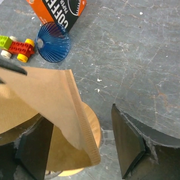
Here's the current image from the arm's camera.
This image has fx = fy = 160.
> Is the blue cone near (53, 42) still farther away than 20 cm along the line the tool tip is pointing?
Yes.
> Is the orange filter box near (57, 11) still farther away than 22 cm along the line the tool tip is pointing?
Yes.
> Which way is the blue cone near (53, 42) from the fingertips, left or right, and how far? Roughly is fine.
Left by 3 in.
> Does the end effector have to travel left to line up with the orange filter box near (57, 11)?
Yes.
